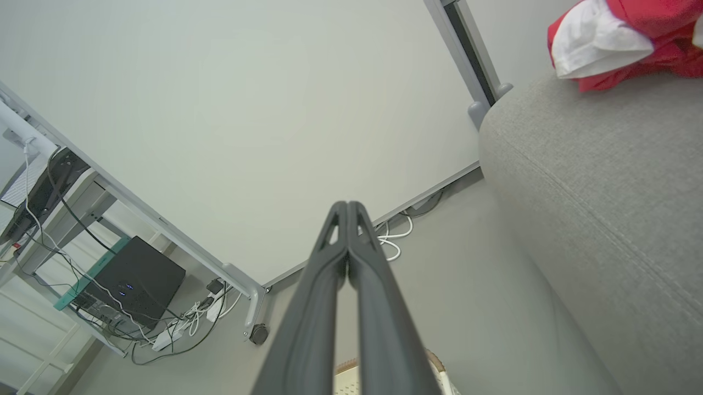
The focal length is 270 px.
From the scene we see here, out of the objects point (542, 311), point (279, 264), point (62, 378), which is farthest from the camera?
point (62, 378)

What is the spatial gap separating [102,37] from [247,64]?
1.120 feet

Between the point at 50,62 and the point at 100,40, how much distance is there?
0.160m

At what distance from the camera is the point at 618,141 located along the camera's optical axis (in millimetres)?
226

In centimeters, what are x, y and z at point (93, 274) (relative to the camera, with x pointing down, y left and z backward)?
(44.8, 145.2, -148.7)

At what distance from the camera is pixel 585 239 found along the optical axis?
22.4 centimetres

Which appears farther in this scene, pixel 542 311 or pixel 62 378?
pixel 62 378

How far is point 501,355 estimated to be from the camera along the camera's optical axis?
0.483m

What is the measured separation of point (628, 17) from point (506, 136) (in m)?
0.179

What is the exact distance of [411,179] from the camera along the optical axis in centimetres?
81.2

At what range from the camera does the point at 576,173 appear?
0.245 meters

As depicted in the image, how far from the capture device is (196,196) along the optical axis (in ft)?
2.739

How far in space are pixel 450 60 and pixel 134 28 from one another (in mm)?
739

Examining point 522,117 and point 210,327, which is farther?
point 210,327

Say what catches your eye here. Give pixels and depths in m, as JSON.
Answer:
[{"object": "black box", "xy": [132, 280], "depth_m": 1.712}]

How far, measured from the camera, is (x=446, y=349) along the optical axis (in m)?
0.552

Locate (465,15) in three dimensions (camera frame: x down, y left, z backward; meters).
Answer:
(-0.408, -0.263, -0.592)

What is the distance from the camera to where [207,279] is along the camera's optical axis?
5.815 feet
